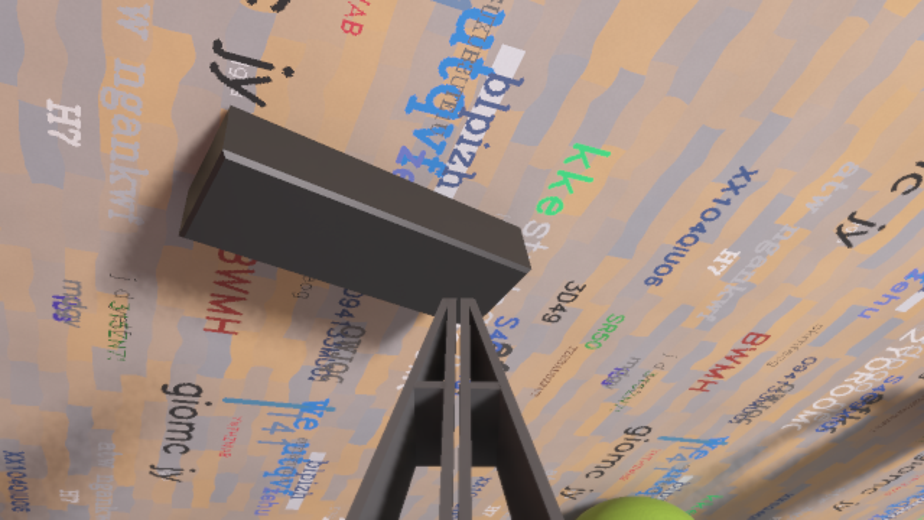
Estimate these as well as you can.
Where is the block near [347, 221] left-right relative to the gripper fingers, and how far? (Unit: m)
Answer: Left 0.031m
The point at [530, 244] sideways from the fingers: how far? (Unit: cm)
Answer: Right 2.4cm
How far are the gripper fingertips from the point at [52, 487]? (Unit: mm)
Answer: Around 267mm
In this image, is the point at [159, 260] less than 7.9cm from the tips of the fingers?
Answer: Nope
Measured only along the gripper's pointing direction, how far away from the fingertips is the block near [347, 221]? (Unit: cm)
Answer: Around 4.7cm
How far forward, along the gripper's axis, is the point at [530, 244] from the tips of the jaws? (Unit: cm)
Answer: Around 8.7cm
